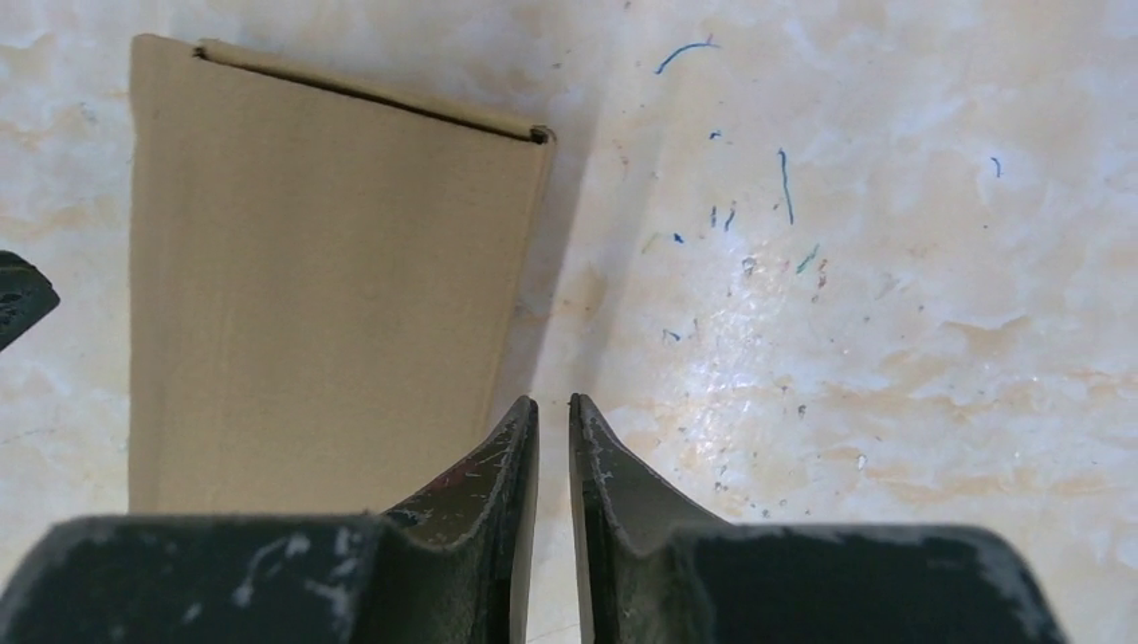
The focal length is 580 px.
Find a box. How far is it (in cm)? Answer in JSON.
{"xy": [337, 195], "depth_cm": 17.4}
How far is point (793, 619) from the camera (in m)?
0.030
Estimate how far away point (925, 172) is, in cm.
18.7
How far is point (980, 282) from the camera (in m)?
0.193
